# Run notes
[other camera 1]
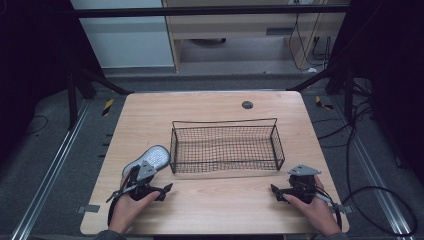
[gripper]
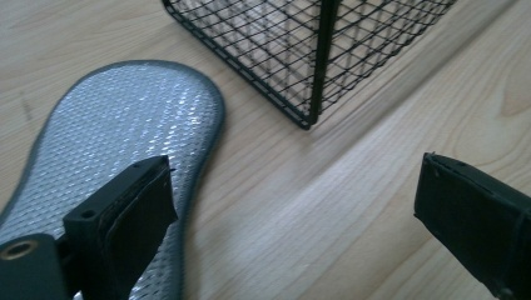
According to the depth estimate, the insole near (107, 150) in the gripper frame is 132mm from the camera.
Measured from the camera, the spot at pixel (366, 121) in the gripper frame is 146mm away.
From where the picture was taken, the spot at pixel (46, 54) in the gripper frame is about 195mm away.
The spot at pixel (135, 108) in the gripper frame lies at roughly 144mm from the camera.
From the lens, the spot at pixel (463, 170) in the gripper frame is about 74mm away.
